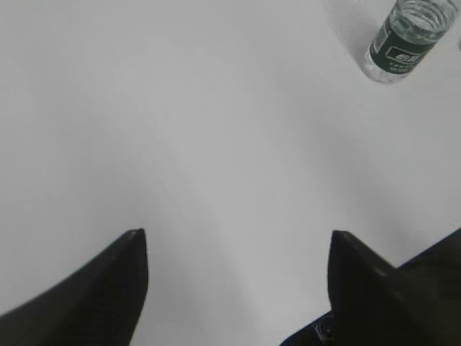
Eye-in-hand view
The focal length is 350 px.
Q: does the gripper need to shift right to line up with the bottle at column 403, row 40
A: Yes
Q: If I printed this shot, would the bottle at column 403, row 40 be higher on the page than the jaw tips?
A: Yes.
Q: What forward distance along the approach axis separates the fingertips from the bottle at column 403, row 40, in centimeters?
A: Roughly 29 cm.
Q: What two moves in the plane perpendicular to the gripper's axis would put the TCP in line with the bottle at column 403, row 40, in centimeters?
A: 17 cm to the right, 6 cm up.
